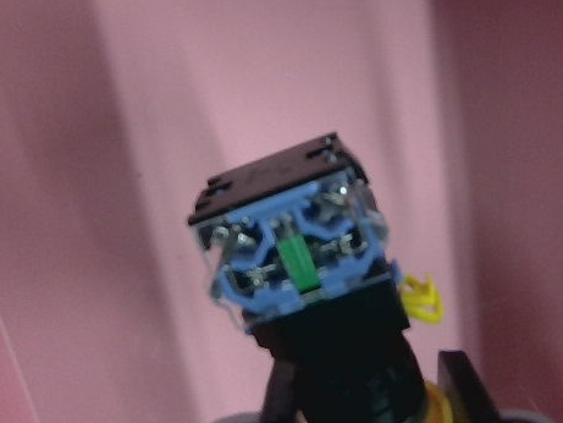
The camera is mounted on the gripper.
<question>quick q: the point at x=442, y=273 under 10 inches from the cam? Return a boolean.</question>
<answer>True</answer>
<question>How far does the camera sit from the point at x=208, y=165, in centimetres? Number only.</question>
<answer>20.0</answer>
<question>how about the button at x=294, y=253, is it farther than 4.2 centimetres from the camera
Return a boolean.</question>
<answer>True</answer>
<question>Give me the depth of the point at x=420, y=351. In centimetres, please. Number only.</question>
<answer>22.5</answer>
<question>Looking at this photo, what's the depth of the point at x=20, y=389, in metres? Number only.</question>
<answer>0.227</answer>
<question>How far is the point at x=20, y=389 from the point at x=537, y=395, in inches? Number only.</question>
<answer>8.1</answer>
